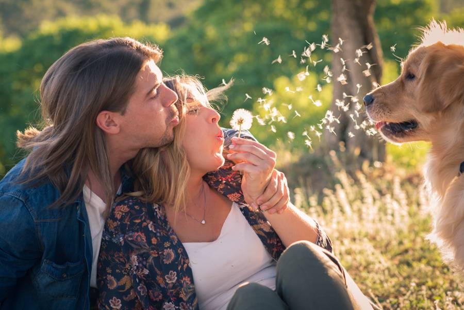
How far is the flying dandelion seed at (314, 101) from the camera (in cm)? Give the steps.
Opposite edges: (308, 97), (321, 105)
Physical span ~ 10.3 cm
Span in pixels = sqrt((321 - 308)**2 + (105 - 97)**2) = 15 px
Focal length ~ 510 px
Depth = focal length * physical span / span in pixels = 510 * 10.3 / 15 = 350.2 cm
